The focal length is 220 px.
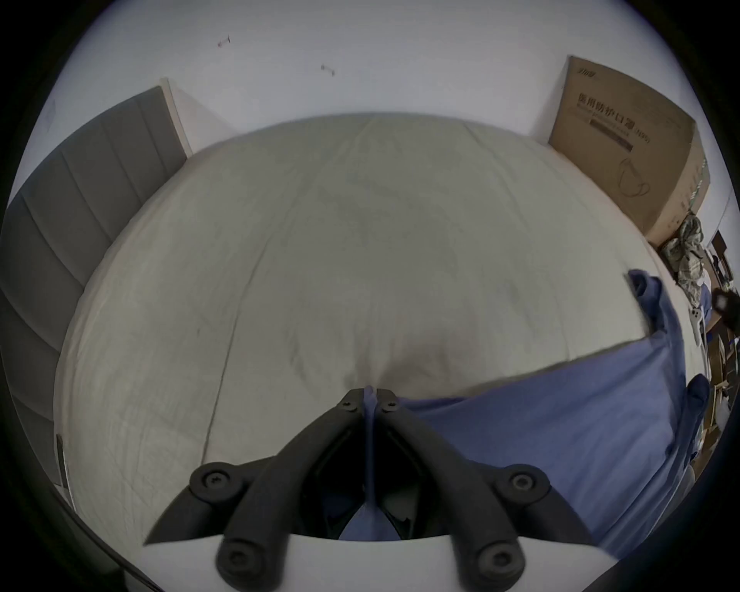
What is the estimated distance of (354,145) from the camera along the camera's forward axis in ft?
1.132

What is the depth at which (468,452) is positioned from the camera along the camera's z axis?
10.0 centimetres

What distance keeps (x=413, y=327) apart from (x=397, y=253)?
0.070 m

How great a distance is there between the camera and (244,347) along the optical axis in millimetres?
141

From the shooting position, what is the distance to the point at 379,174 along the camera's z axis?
26.8 centimetres

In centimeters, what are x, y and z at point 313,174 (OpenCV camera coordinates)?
(-8.2, -17.8, 27.7)

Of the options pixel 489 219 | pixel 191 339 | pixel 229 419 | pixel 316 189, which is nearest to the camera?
pixel 229 419

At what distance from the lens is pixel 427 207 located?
8.82 inches

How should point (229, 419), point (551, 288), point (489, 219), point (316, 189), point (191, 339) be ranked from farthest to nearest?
point (316, 189)
point (489, 219)
point (551, 288)
point (191, 339)
point (229, 419)

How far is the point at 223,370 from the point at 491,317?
8.07 inches

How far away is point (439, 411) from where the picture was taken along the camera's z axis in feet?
0.376

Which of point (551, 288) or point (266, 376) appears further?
point (551, 288)

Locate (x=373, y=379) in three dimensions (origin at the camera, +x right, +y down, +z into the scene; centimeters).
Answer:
(0.2, 5.2, 13.0)

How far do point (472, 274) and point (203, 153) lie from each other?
911mm

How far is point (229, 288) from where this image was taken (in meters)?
0.170

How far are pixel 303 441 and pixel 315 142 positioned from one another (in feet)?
1.596

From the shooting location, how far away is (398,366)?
13.4 cm

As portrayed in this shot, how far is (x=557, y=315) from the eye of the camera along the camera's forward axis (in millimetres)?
150

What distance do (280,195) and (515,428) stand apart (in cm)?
33.6

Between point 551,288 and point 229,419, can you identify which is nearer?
point 229,419

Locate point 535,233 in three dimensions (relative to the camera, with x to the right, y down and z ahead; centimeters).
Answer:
(20.0, -7.7, 20.8)

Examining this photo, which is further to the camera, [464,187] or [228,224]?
[464,187]

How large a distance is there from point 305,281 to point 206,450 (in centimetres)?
15.3
